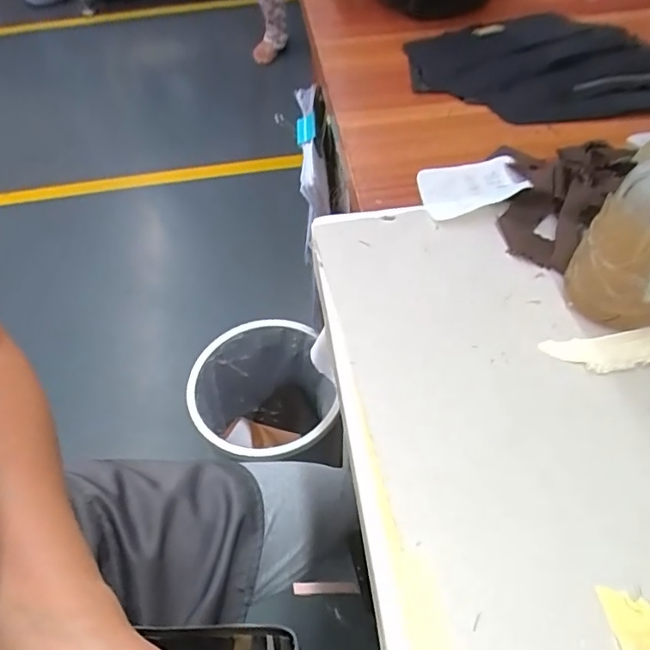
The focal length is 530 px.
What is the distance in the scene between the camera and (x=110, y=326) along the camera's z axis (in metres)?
1.692

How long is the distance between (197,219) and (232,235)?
0.419 ft

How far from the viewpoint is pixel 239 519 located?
0.487 m

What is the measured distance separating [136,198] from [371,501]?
5.031 ft

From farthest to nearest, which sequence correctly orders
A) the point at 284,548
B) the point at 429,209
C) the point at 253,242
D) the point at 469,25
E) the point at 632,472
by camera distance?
1. the point at 253,242
2. the point at 469,25
3. the point at 284,548
4. the point at 429,209
5. the point at 632,472

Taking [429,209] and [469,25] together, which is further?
[469,25]

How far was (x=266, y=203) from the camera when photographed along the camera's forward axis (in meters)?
1.537

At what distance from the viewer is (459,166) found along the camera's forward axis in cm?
46.5

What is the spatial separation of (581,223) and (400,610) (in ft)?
0.983

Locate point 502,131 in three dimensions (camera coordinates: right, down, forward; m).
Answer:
(0.161, -0.174, 0.494)

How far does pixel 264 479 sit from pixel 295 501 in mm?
40

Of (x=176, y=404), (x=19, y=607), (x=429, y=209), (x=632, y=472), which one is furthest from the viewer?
(x=176, y=404)

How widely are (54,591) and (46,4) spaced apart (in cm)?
262.2

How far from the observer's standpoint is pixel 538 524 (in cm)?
27.6

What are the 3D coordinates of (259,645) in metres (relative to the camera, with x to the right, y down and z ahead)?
(-0.046, 0.226, 0.357)

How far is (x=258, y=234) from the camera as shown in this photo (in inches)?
59.20

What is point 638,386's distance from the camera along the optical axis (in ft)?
1.058

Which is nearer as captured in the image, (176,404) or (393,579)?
(393,579)

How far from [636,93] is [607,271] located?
1.027ft

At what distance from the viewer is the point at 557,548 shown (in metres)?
0.267

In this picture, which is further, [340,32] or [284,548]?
[340,32]

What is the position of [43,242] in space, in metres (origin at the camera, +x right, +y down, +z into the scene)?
(-0.873, -0.251, 1.658)

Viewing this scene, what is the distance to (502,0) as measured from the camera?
2.212ft
